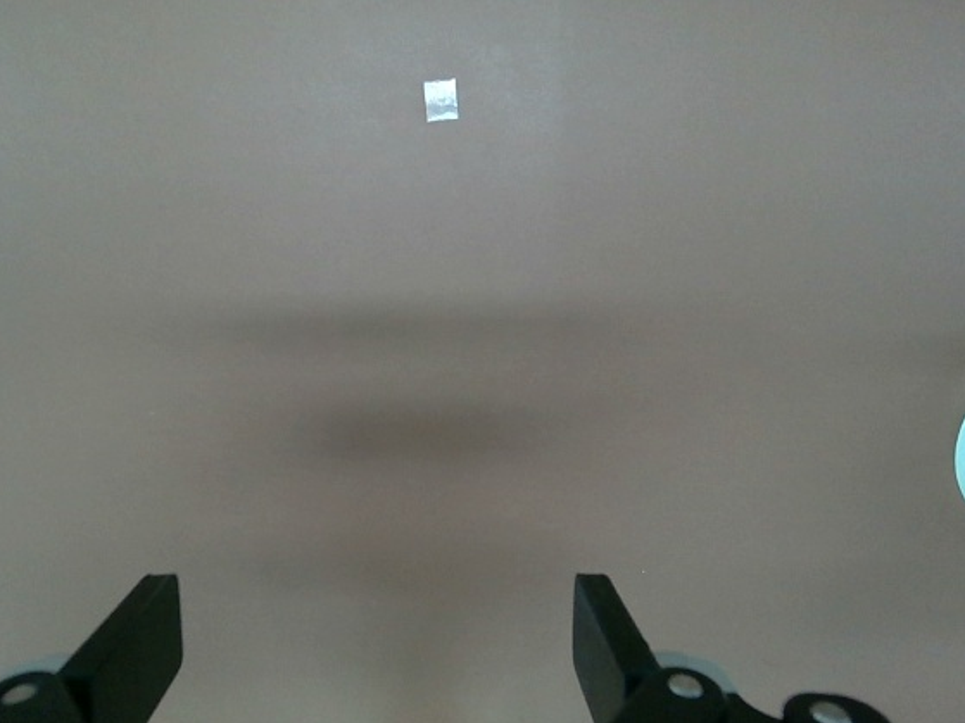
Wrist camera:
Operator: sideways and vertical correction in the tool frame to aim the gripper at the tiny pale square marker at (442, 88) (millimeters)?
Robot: Move the gripper 27 millimeters right and 220 millimeters up.
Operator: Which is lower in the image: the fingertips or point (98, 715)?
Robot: Point (98, 715) is lower in the image.
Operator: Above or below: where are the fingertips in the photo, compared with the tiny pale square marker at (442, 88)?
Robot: In the photo, the fingertips are below the tiny pale square marker at (442, 88).
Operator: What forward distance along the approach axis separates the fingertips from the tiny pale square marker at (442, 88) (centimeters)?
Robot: Looks like 36.3 centimeters.
